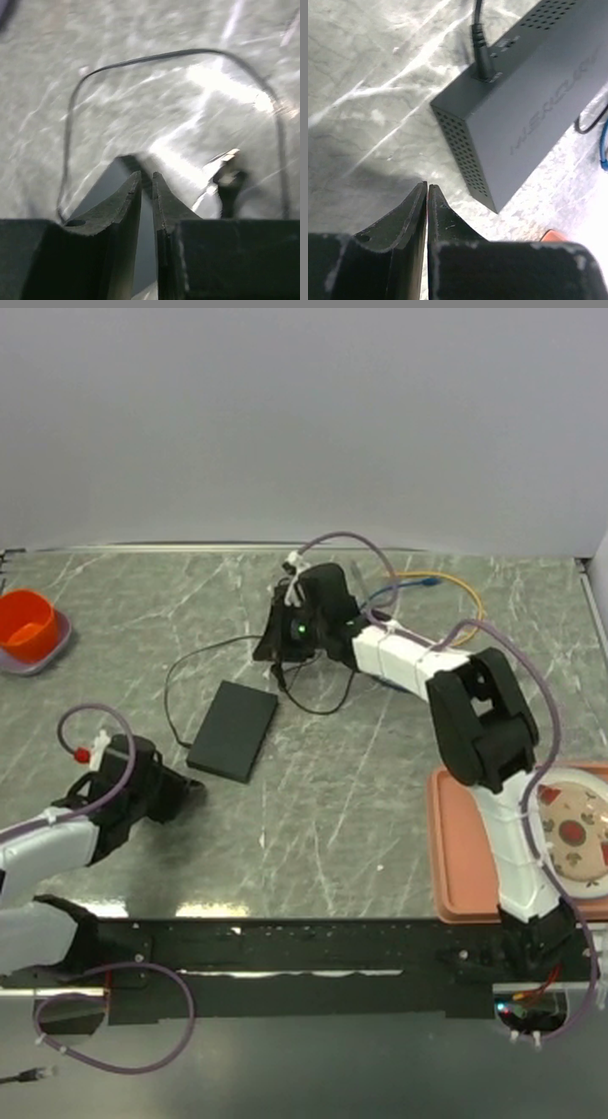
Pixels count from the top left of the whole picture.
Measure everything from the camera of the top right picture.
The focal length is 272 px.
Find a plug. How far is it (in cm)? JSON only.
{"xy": [483, 55], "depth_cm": 12.8}
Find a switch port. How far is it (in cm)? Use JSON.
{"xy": [488, 76], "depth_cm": 13.3}
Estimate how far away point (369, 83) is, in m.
0.110
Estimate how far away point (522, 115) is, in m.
0.159
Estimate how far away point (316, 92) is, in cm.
9.7
